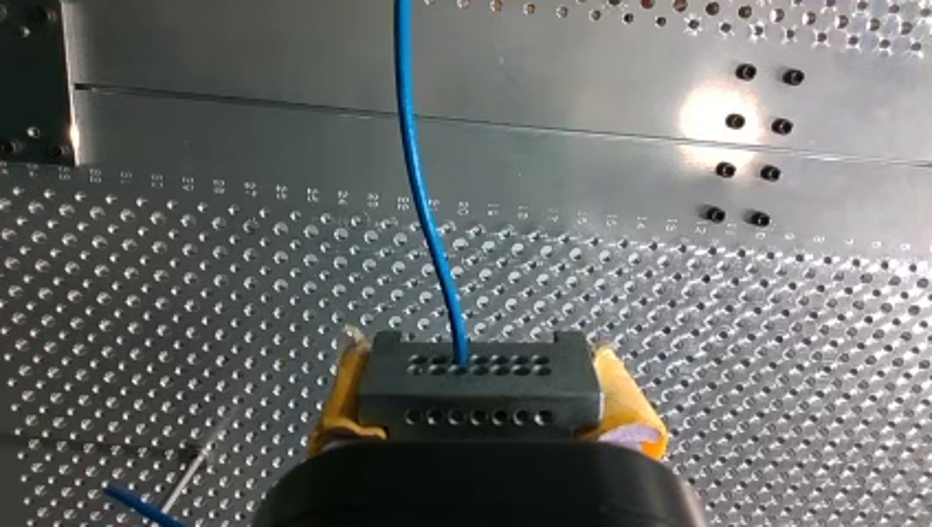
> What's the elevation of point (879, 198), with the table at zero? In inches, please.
0.0 inches
